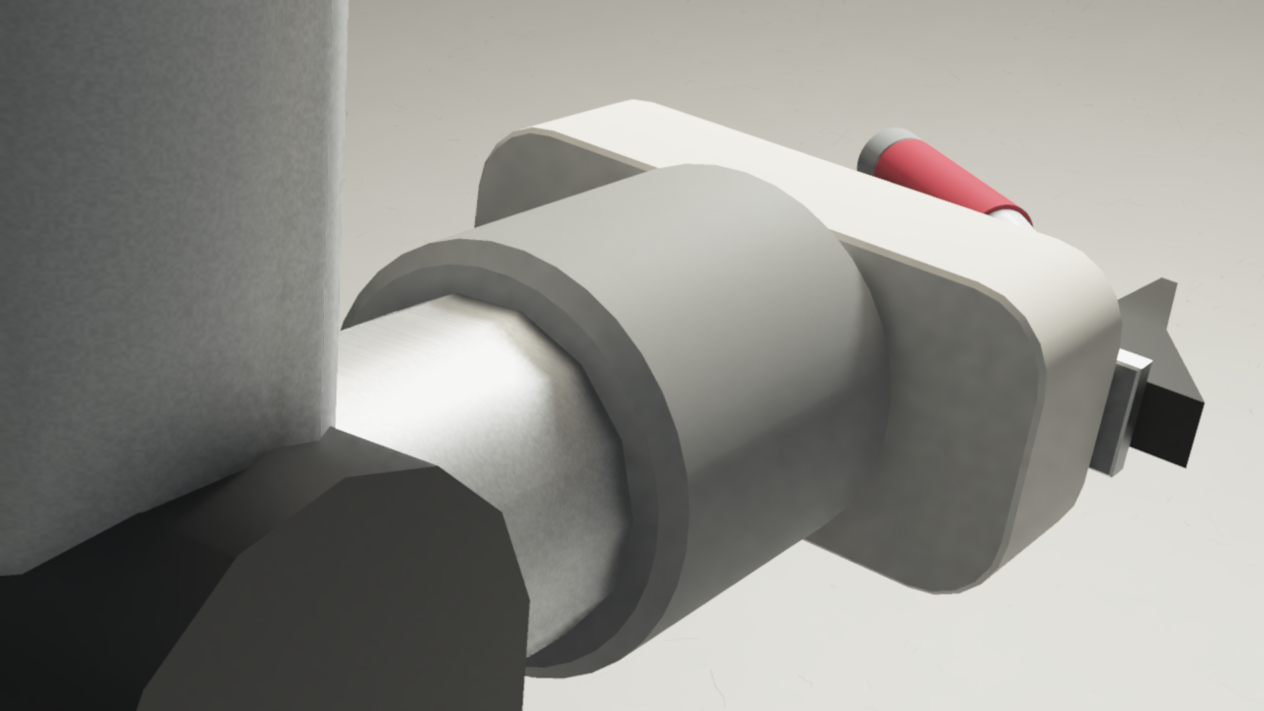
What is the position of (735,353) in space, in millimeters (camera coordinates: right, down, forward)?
(15, 0, 275)

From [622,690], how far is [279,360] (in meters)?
0.648

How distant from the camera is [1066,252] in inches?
12.55

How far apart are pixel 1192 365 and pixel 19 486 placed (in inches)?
36.25

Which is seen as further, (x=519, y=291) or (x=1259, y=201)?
(x=1259, y=201)

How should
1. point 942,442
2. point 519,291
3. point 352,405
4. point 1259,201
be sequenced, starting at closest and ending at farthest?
point 352,405 → point 519,291 → point 942,442 → point 1259,201

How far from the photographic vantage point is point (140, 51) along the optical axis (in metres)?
0.175

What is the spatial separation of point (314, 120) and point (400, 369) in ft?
0.192

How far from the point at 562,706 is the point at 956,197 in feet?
1.520

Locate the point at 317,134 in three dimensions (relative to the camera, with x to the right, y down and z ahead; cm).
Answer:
(-3.1, -2.2, 19.4)

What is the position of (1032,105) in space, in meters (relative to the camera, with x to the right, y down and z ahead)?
(0.275, -0.172, 1.342)

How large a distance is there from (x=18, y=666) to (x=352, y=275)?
992 mm

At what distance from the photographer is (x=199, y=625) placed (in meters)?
0.182

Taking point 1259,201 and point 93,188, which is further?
point 1259,201

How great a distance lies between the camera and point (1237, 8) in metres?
1.482

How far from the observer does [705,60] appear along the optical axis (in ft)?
4.718

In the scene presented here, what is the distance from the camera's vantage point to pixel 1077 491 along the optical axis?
330 mm

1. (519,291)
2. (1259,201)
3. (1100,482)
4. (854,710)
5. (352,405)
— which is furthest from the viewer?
(1259,201)

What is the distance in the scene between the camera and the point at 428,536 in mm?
208

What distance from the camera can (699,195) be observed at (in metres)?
0.300

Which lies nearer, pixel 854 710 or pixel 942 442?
pixel 942 442

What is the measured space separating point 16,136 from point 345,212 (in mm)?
1077

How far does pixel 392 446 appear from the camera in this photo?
233 millimetres
